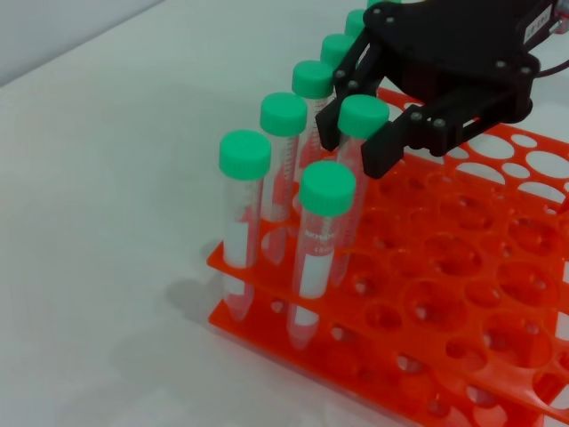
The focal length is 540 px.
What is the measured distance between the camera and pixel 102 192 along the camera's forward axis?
0.352 metres

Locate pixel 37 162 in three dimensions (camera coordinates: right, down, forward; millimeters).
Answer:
(-162, -36, 368)

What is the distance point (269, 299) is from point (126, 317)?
0.246 ft

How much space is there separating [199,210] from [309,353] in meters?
0.127

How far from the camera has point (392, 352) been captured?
270mm

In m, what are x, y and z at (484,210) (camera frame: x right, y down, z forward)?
(0.115, -0.003, 0.306)

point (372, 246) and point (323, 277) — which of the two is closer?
point (323, 277)

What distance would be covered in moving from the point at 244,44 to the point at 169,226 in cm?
25.4

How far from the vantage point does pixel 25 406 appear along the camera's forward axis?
24.4cm

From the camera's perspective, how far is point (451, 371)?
0.222m

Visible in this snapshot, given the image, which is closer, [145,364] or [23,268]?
[145,364]

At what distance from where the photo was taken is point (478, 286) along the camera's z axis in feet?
0.852

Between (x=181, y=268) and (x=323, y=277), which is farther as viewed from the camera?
(x=181, y=268)

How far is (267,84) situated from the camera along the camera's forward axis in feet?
1.536

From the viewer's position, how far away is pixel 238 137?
0.702 ft

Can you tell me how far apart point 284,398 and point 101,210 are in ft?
0.547

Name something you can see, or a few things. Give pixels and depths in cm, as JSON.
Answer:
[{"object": "test tube", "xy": [360, 164], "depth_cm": 24.0}]

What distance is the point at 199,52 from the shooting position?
0.498 meters
